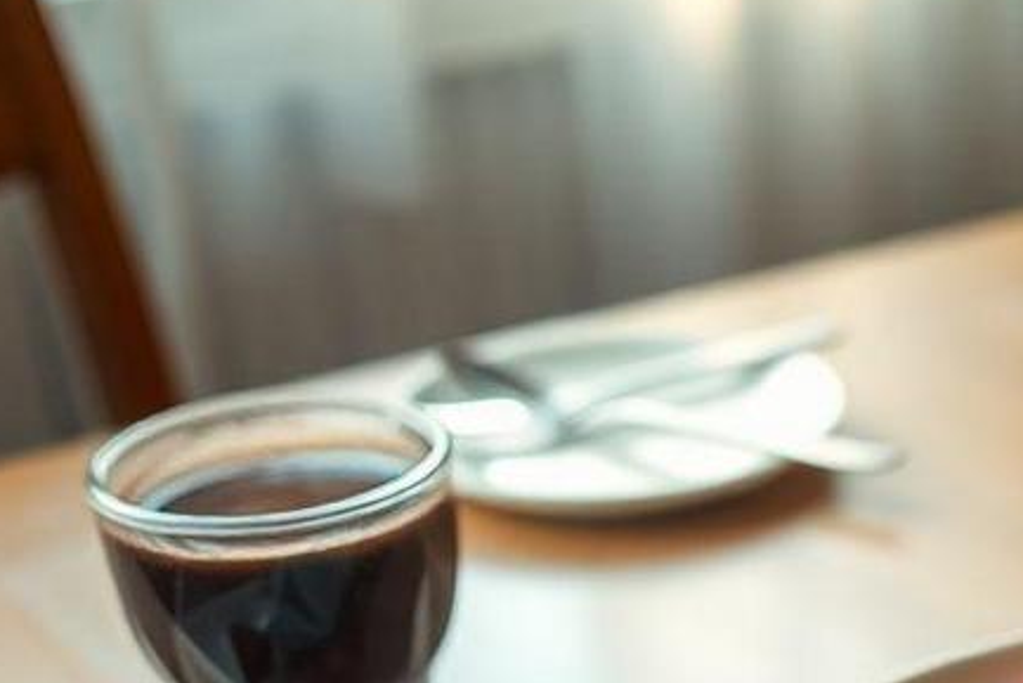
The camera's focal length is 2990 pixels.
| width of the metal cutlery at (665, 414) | 2.5 cm |
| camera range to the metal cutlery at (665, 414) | 90.9 cm |
